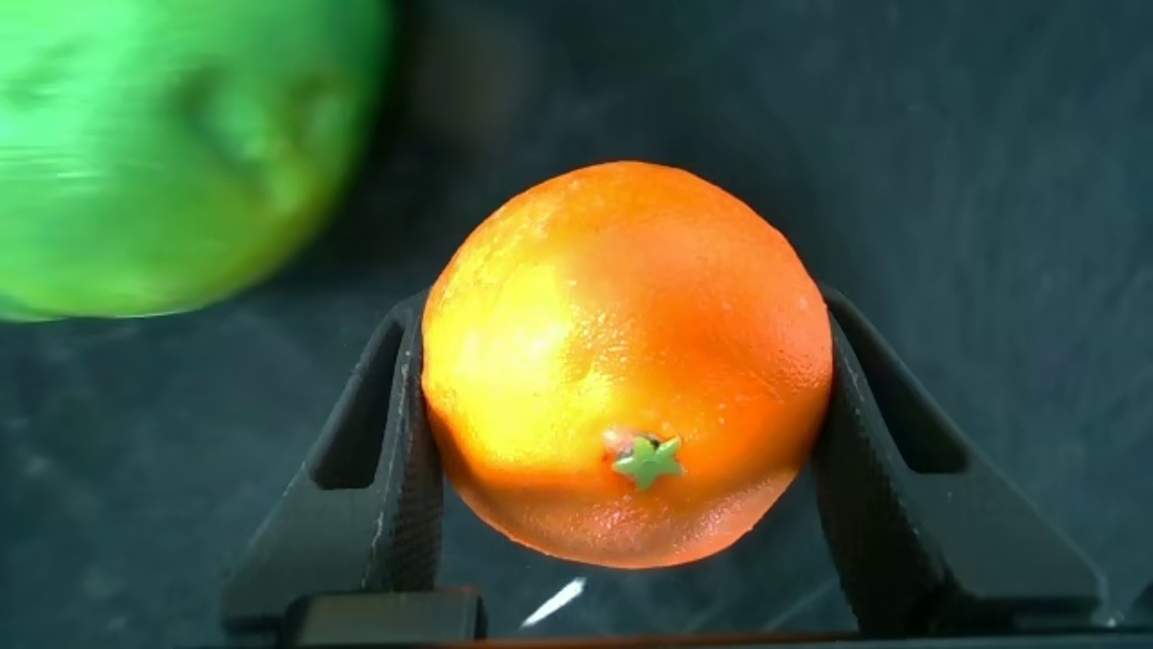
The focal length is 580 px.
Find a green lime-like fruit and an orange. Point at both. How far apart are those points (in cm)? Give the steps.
Green lime-like fruit: at (186, 105), depth ≈ 7.9 cm
Orange: at (626, 379), depth ≈ 7.7 cm
Gap in the image plane ≈ 7.1 cm
Depth gap = 7.9 - 7.7 = 0.2 cm
Straight-line distance = √(gap in the image plane² + depth gap²) = √(7.1² + 0.2²) = 7.1 cm
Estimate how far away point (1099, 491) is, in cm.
23.8
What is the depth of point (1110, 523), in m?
0.244
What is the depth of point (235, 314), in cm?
13.7
